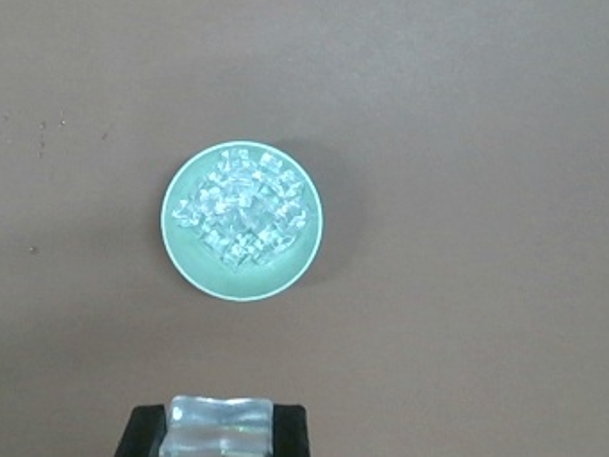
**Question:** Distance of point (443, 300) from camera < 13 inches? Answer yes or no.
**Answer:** No

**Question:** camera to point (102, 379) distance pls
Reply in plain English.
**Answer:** 25.4 inches.

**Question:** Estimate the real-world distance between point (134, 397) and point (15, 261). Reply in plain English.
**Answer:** approx 6.6 inches

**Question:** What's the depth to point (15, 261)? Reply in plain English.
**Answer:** Depth: 24.6 inches.

